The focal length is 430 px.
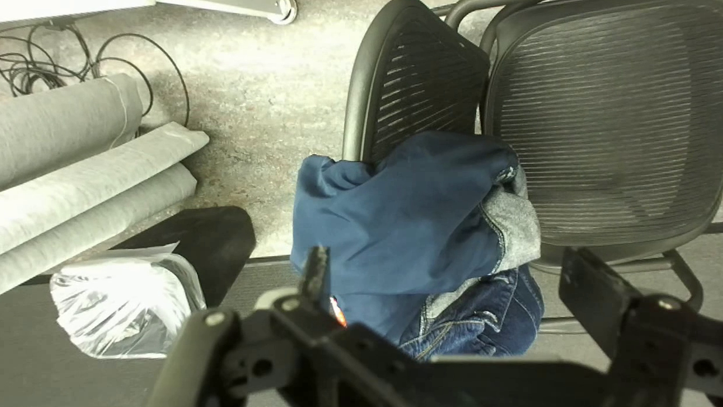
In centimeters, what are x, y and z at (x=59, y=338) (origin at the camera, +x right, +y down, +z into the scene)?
(-124.5, 55.7, 176.9)

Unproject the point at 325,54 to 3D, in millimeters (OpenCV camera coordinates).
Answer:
(-108, -450, 1300)

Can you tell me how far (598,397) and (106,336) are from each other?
4.842ft

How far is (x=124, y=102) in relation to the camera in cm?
125.5

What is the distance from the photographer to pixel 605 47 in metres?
0.836

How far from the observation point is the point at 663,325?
10.2 centimetres

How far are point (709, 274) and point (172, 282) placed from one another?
1.604 meters

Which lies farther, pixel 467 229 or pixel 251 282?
pixel 251 282

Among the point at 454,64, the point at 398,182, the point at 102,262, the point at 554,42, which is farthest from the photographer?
the point at 102,262

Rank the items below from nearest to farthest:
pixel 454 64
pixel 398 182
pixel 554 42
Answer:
pixel 398 182
pixel 454 64
pixel 554 42

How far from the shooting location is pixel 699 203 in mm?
896

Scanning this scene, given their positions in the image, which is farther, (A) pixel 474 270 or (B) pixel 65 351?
(B) pixel 65 351

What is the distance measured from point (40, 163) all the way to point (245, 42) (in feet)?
2.133

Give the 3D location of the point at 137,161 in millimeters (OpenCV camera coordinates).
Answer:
(-561, -105, 1076)

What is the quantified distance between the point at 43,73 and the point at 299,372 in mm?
1739

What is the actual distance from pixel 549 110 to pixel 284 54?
800 mm

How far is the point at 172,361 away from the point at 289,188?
139.3 centimetres

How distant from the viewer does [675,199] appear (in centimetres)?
90.5

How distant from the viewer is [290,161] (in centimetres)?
143.4

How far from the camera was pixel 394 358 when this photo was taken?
0.287ft

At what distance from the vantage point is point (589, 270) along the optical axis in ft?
0.454

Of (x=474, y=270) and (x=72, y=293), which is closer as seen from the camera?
(x=474, y=270)

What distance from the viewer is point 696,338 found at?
0.356 ft
